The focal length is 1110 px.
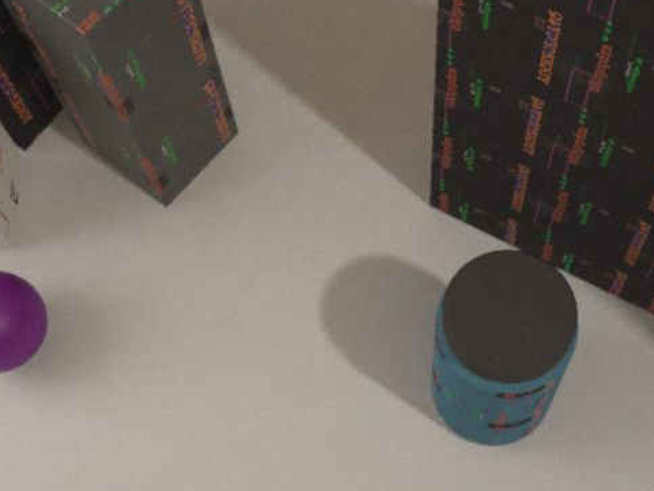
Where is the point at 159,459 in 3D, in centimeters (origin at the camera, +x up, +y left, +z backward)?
(-11.7, 9.2, -61.2)

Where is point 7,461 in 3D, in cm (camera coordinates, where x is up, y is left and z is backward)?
(-12.0, 17.7, -61.7)

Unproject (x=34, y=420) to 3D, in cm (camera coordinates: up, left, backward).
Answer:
(-9.8, 16.4, -62.6)

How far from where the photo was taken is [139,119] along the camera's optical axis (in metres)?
0.585

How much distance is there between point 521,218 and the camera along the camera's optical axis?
1.997ft

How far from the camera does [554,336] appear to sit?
0.489 metres

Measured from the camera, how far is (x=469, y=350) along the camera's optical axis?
0.489m

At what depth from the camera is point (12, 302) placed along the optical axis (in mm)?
600

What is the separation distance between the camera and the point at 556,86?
1.573 ft

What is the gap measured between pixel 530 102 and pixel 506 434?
0.177 meters

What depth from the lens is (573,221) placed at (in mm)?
579

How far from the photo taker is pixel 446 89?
1.745 feet

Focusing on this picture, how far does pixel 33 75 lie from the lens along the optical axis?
2.160 feet
